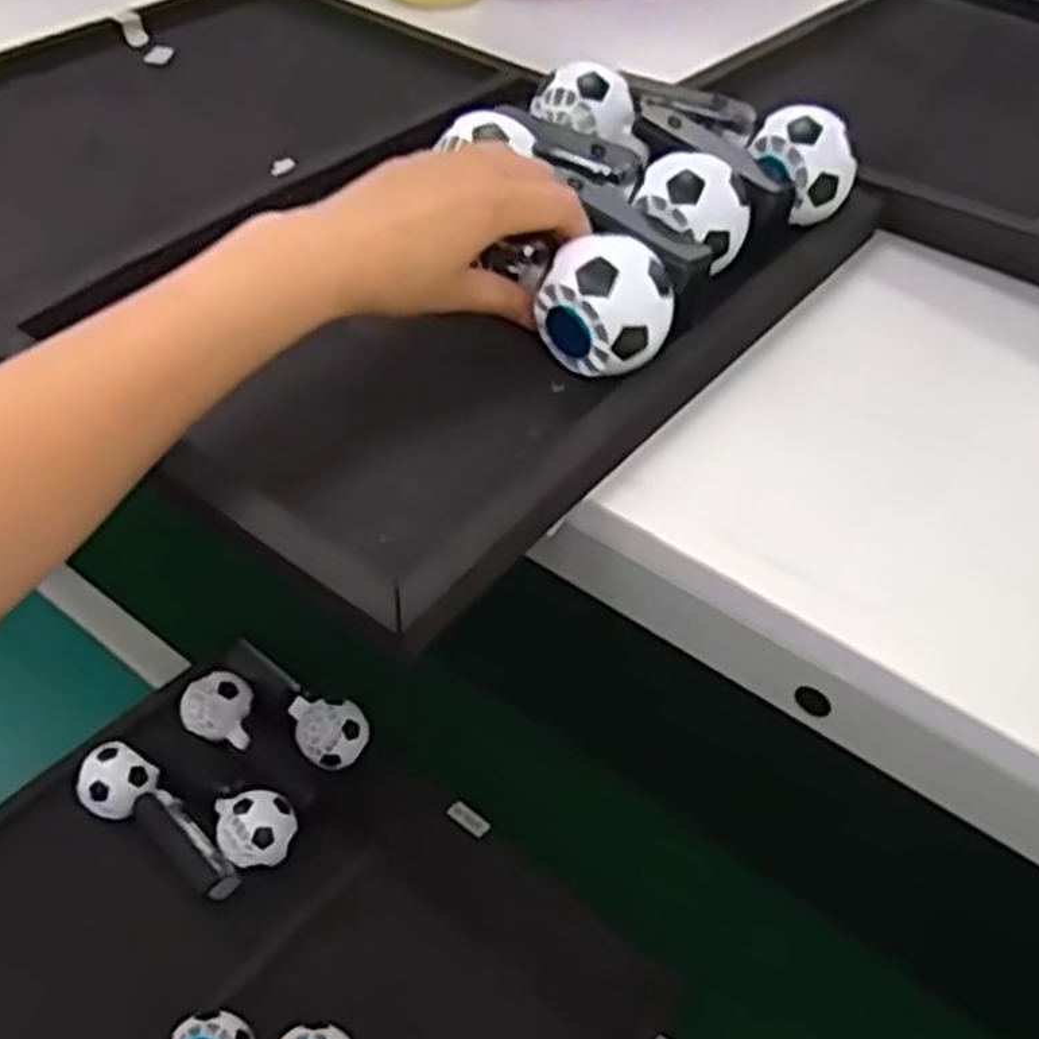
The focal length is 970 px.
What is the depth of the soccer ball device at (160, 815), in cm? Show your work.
Endpoints: (80, 762), (240, 882)
Actual size ~ 17.1 cm
Apparent size = sqrt((240 - 80)**2 + (882 - 762)**2) = 200 px
Distance = focal length * actual size / apparent size = 970 * 17.1 / 200 = 82.9 cm
